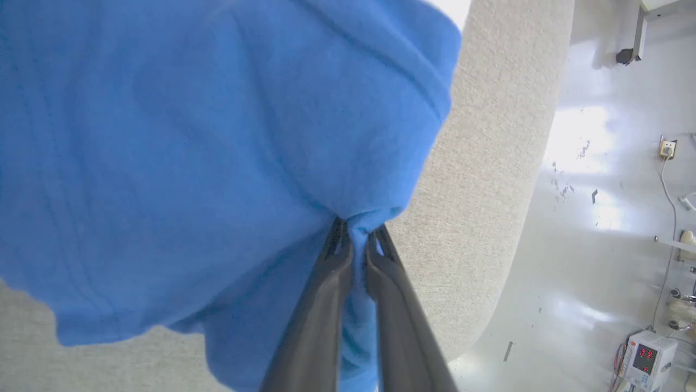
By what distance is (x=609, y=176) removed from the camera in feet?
3.407

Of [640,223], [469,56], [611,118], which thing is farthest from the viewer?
[640,223]

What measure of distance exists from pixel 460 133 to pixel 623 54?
137.2cm

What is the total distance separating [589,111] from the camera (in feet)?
3.042

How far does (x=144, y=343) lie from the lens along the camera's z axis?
13.1cm

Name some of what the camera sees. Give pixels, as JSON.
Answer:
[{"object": "floor", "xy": [580, 319]}]

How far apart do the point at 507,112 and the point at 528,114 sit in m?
0.031

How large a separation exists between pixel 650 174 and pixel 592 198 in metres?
0.573

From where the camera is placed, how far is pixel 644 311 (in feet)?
4.641

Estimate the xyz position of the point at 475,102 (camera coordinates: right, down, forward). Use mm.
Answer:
(91, -66, 191)

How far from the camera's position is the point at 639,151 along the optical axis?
1.142 m

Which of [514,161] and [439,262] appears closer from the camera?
[439,262]

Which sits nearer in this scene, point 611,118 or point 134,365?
point 134,365

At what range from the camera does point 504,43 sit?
198 mm

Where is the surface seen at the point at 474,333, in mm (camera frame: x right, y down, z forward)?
(118, 130, 249)

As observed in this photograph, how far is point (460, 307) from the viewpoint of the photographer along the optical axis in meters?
0.227

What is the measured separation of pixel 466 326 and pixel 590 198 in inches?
43.11

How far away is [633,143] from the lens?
110.5 cm
